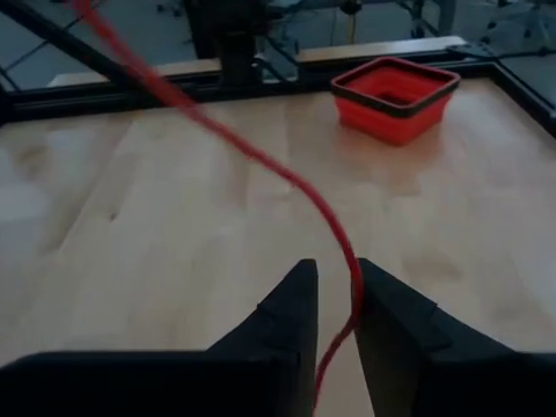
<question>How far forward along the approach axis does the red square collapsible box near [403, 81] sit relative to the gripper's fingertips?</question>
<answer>42.3 cm</answer>
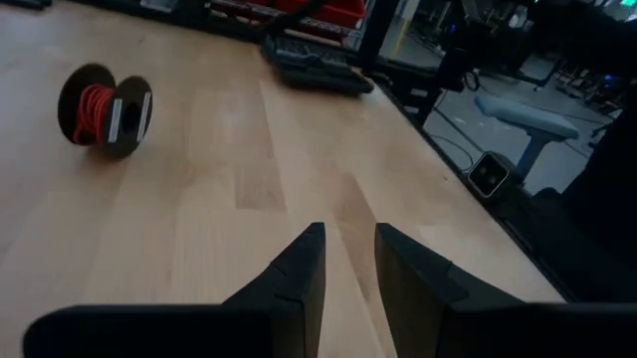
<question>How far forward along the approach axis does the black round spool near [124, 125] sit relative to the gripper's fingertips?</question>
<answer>15.4 cm</answer>
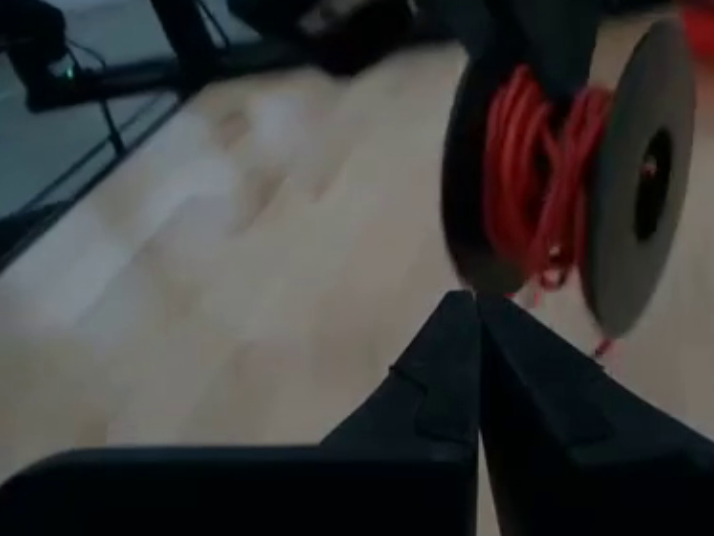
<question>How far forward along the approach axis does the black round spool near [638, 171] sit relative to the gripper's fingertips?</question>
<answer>3.1 cm</answer>
